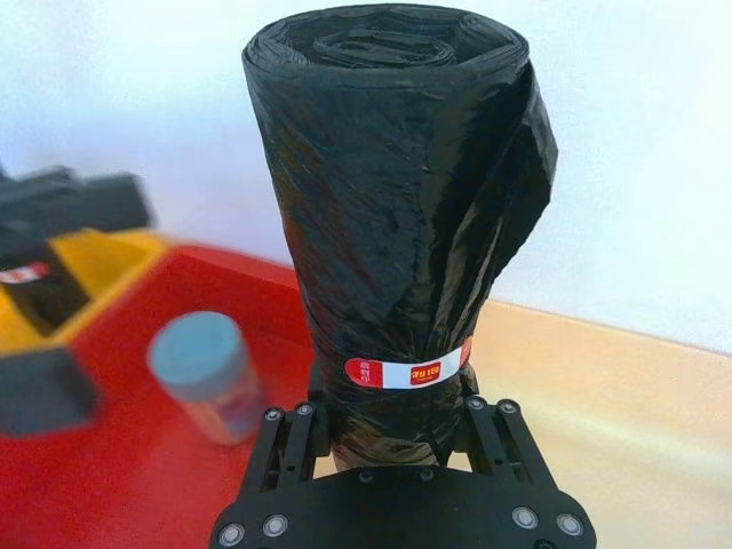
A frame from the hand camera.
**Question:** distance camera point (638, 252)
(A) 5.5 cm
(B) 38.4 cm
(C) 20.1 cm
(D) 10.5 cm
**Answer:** (C) 20.1 cm

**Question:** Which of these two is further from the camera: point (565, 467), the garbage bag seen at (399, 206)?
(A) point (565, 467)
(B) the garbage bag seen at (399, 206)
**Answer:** (A) point (565, 467)

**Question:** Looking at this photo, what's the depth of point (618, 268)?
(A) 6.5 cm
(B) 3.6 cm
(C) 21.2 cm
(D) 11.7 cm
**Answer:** (C) 21.2 cm

